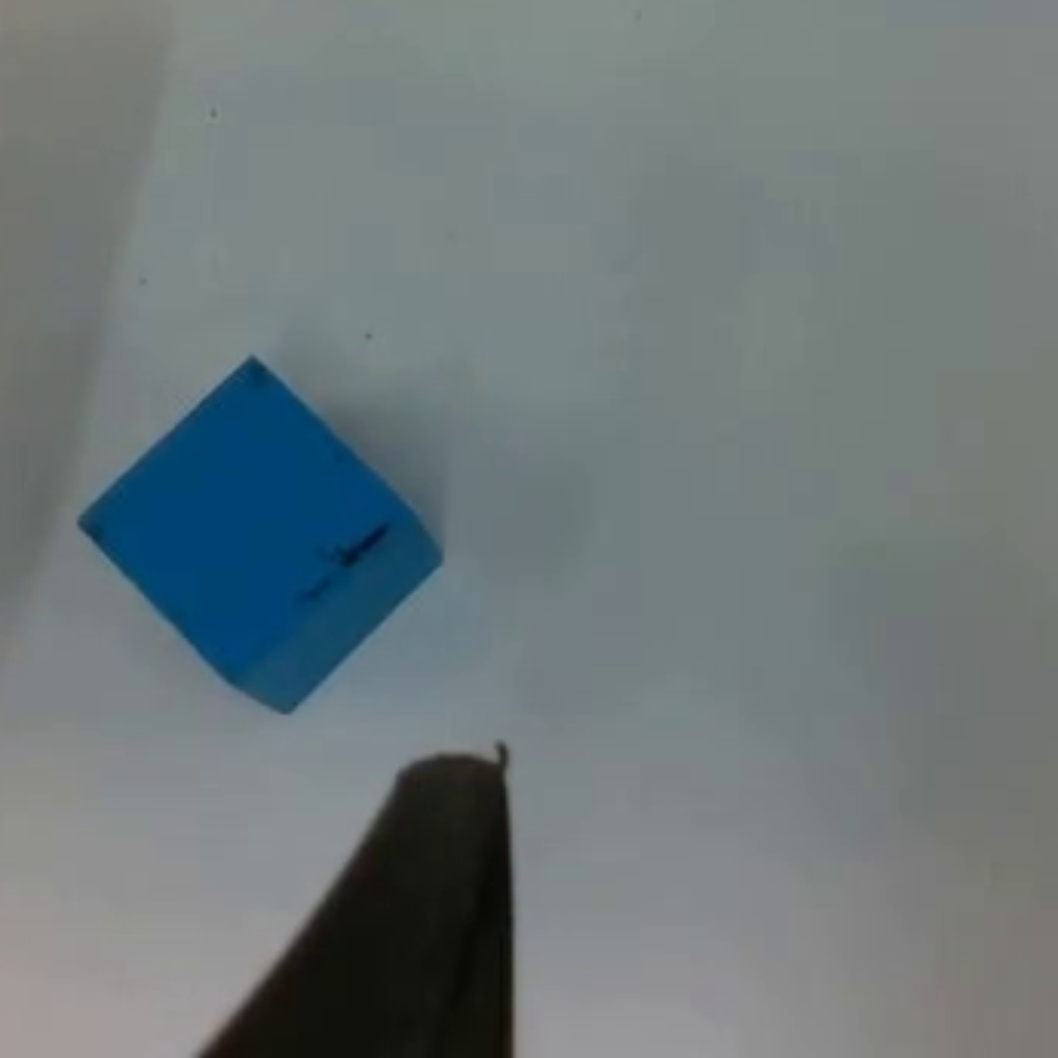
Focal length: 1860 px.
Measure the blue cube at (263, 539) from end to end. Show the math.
Real size ≈ 6.4 cm
Opposite edges: (163, 439), (364, 640)
Size in the image = sqrt((364 - 163)^2 + (640 - 439)^2) = 284 px
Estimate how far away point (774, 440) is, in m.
0.43
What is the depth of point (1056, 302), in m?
0.43
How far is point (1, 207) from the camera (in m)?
0.46
